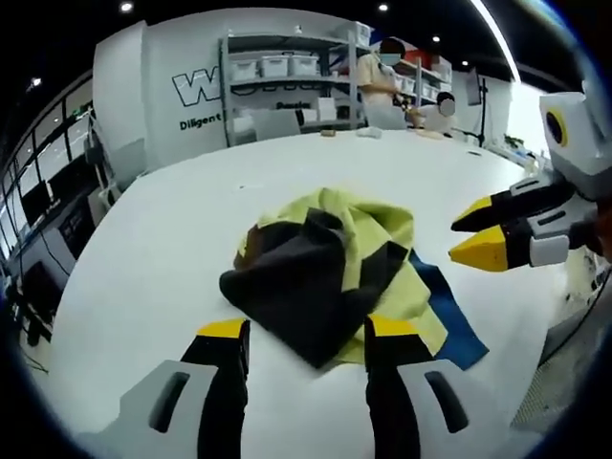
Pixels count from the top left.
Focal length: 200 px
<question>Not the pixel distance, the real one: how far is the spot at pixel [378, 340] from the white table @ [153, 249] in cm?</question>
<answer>35.4</answer>
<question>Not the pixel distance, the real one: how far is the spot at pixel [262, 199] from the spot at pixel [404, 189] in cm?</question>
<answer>30.0</answer>
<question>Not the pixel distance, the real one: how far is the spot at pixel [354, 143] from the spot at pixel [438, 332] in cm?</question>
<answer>80.7</answer>
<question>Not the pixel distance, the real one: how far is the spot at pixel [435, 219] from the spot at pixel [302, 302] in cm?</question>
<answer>28.2</answer>
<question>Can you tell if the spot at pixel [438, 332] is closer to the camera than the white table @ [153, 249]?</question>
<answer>Yes.</answer>
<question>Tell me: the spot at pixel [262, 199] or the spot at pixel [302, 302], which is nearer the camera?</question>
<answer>spot at pixel [302, 302]</answer>
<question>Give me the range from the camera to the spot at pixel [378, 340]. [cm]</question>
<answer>7.9</answer>
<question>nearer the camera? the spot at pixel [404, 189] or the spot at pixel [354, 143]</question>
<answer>spot at pixel [404, 189]</answer>
